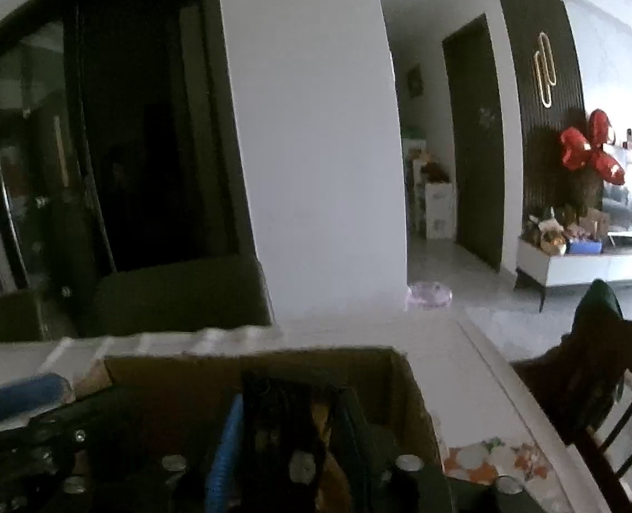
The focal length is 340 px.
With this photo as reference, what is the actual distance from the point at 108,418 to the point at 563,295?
2.451m

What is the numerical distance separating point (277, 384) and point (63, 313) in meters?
1.979

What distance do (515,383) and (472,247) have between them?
2.899 meters

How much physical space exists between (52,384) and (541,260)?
2.283 meters

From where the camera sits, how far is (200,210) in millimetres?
1424

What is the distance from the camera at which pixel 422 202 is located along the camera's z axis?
3424 millimetres

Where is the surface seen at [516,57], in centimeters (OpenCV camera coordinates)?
(136.1, -139.6, 171.6)

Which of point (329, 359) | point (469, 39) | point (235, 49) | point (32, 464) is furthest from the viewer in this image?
point (469, 39)

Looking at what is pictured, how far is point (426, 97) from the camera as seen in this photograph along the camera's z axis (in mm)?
3409

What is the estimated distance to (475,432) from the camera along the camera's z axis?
0.297m

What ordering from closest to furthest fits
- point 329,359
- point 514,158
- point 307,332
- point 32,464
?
point 32,464 < point 329,359 < point 307,332 < point 514,158

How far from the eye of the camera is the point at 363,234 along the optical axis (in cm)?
131.9

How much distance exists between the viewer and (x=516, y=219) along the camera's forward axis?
7.069ft

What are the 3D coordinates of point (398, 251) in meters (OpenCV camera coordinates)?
(0.333, -0.024, 1.349)

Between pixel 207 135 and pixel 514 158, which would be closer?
pixel 207 135

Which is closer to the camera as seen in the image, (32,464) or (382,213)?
(32,464)

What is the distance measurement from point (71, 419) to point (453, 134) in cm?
355.8

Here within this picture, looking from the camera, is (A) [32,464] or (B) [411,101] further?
(B) [411,101]

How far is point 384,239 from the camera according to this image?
1.329 metres

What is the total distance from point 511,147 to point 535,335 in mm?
1306

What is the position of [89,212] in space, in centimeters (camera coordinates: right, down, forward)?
(-104.4, -24.4, 133.3)

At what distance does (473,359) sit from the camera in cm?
41.6

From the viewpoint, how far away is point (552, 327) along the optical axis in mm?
1672
